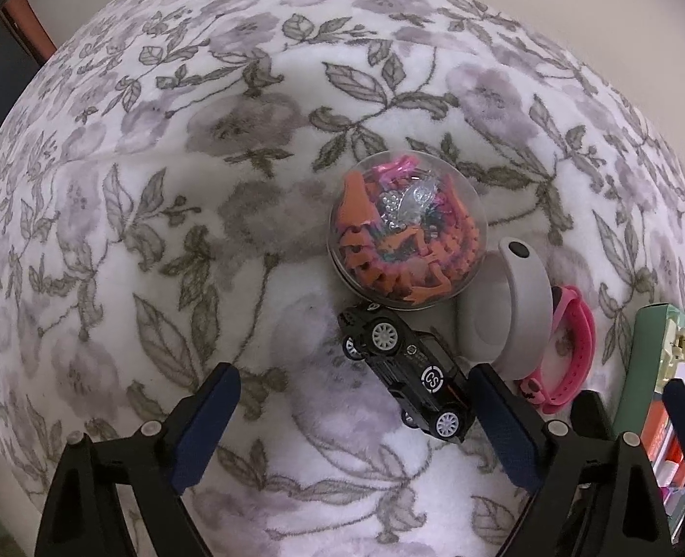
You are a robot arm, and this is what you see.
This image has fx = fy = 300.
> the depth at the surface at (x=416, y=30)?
It's 176 millimeters away.
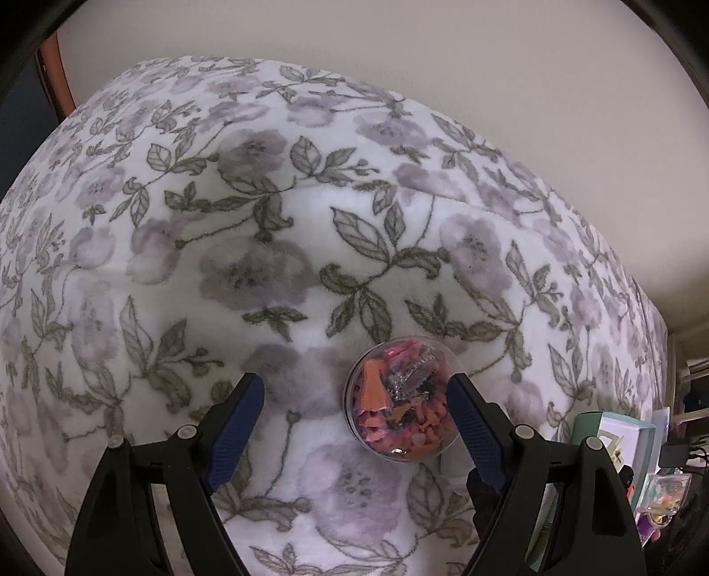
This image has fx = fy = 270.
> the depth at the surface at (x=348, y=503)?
It's 132 millimeters away.
